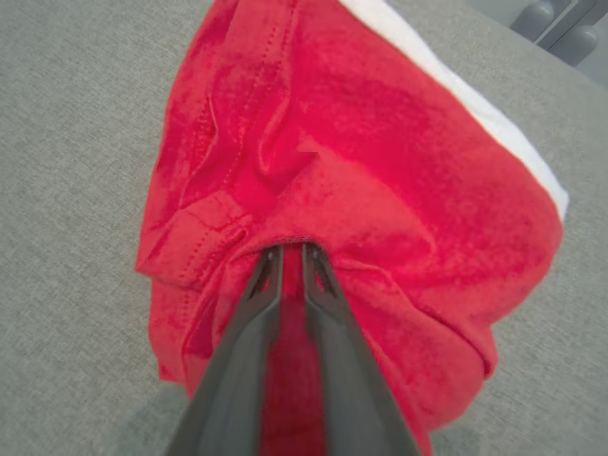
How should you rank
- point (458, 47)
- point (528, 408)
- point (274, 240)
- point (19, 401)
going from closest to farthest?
point (274, 240) → point (19, 401) → point (528, 408) → point (458, 47)

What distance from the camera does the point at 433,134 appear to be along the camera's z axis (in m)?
0.114

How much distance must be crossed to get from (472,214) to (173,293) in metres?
0.109

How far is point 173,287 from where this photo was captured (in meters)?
0.101

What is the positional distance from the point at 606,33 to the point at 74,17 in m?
0.613

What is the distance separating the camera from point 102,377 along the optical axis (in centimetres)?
12.2

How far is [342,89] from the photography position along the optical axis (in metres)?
0.113

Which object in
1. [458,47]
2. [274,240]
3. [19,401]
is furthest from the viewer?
[458,47]

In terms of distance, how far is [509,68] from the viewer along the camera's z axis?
8.22 inches

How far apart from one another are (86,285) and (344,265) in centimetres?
11.3

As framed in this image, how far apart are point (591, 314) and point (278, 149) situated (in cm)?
17.1

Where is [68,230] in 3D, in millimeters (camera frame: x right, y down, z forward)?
(-108, 1, 134)

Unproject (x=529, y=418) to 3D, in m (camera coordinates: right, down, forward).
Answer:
(0.098, 0.083, 0.139)

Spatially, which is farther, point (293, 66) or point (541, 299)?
point (541, 299)

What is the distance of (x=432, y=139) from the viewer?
114 millimetres

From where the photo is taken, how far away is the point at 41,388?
0.119m

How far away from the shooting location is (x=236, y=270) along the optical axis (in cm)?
9.3

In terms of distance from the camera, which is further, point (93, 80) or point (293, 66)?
point (93, 80)

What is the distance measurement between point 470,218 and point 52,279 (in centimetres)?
17.3

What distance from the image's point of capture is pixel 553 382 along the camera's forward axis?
14.5 centimetres

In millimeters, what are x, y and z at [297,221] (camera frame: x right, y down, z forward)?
(-2, -2, 96)

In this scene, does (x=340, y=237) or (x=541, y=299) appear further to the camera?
(x=541, y=299)

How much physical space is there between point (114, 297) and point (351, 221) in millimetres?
106
